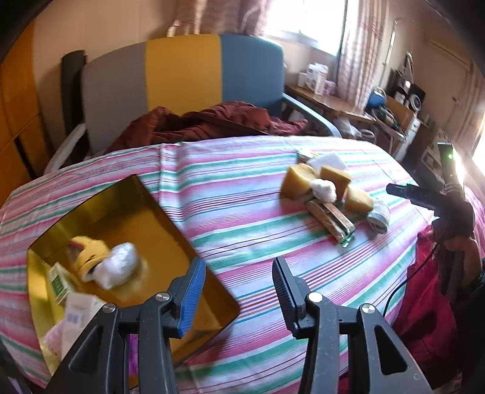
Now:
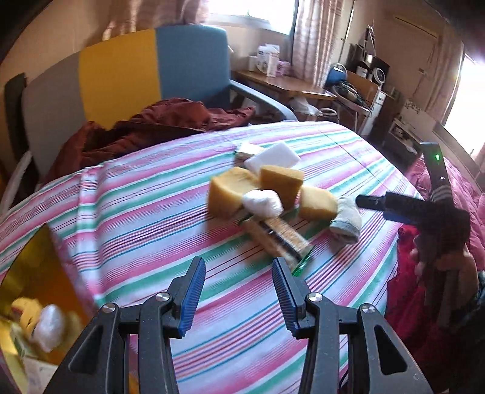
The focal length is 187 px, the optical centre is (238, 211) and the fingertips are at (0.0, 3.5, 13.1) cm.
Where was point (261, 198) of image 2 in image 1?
[325, 184]
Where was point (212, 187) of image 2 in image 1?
[288, 172]
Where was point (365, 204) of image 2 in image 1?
[393, 191]
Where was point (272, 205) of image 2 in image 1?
[332, 191]
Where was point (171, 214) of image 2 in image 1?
[251, 189]
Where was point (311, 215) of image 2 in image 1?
[353, 208]
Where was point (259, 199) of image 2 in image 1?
[324, 185]
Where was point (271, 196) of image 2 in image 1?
[331, 185]
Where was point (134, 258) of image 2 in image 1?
[220, 216]
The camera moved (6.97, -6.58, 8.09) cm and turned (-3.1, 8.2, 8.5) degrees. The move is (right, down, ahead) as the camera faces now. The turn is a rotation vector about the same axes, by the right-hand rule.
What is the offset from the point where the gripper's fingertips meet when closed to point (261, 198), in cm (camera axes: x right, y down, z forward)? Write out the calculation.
Same point in image 1: (325, 184)
Lens distortion: too large to triangulate
Depth ≈ 23.3 cm
Right of the camera = (x - centre x) × depth / focal length = (261 - 238) × 23.3 / 187 = 2.9 cm
Down from the camera = (y - centre y) × depth / focal length = (198 - 211) × 23.3 / 187 = -1.6 cm
From the fingertips = (right, down, depth) - fingertips = (2.9, -1.6, 23.3) - (0.0, 3.5, 13.1) = (2.9, -5.1, 10.2) cm
Is that point where the fingertips would close? no
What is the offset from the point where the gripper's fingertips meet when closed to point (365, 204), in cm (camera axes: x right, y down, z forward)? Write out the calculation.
Same point in image 1: (393, 191)
Lens distortion: too large to triangulate
Depth ≈ 19.9 cm
Right of the camera ≈ 16.2 cm
Down from the camera ≈ -0.9 cm
From the fingertips = (right, down, depth) - fingertips = (16.2, -0.9, 19.9) - (0.0, 3.5, 13.1) = (16.2, -4.4, 6.8) cm
Is that point where the fingertips would close? no
